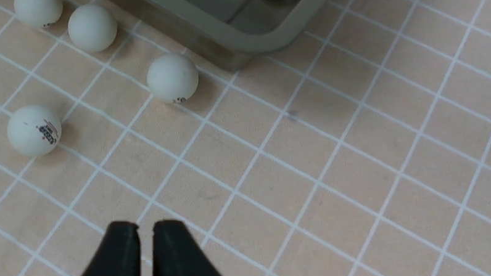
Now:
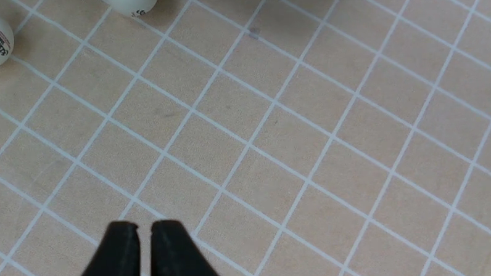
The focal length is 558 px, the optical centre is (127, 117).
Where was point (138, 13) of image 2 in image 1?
[179, 100]
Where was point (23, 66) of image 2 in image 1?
[69, 153]
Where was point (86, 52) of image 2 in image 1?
[129, 138]
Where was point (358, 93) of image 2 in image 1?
[402, 173]
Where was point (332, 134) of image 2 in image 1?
[378, 214]
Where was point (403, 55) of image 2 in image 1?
[445, 133]
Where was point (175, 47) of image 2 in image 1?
[215, 131]
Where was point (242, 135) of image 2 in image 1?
[287, 216]
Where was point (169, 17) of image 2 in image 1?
[209, 102]
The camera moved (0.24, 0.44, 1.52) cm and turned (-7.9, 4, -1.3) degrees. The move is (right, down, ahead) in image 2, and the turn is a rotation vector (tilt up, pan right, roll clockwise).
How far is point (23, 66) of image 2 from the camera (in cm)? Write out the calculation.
Same point in image 1: (69, 153)
Lens distortion: small
With the camera's turn undone = (69, 153) rotated by (7.9, -4, 1.3) degrees = (29, 74)
Disparity in y = 74 - 66 = 8 px, too small to triangulate
Depth: about 41.1 cm
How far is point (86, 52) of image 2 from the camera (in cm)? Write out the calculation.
Same point in image 1: (129, 138)
Lens distortion: small
With the camera's turn undone = (129, 138) rotated by (7.9, -4, 1.3) degrees = (90, 60)
Disparity in y = 60 - 52 = 8 px, too small to triangulate
Depth: about 41.7 cm
